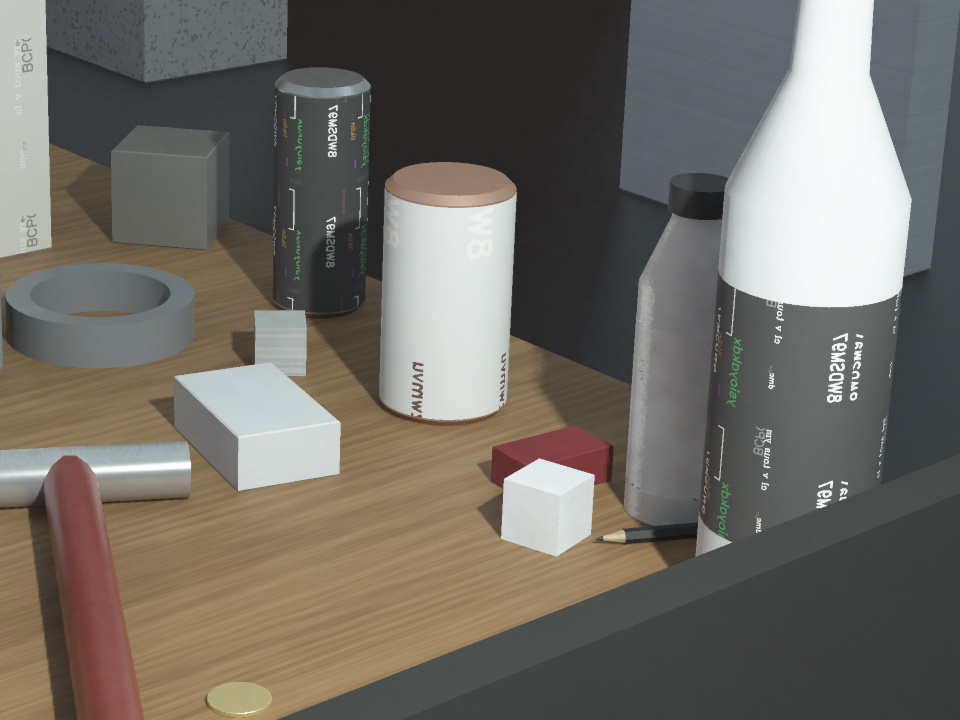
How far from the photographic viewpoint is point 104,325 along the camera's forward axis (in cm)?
127.4

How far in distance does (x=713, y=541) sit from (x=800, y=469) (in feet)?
0.19

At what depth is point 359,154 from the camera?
134.0cm

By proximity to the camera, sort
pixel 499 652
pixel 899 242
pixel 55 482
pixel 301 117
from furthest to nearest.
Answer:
1. pixel 301 117
2. pixel 55 482
3. pixel 899 242
4. pixel 499 652

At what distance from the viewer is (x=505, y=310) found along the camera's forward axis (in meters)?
1.22

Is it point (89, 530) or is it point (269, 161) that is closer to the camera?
point (89, 530)

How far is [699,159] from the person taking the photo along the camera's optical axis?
12.040 feet

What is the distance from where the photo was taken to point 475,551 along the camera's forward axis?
1.09 m

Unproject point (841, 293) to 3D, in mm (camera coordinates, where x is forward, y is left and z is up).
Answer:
(966, -144, 27)

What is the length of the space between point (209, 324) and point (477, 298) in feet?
0.69

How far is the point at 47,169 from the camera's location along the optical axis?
56.86 inches

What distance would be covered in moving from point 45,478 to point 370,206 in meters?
2.60

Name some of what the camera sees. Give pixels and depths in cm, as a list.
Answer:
- box (256, 426): 114.3 cm

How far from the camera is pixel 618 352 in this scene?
123.50 inches

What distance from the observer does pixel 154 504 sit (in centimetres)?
112.4

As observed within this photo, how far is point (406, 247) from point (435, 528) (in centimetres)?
15.8

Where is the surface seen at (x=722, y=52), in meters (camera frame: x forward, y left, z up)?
(3.588, -0.360, 0.456)

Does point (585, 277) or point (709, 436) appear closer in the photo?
point (709, 436)
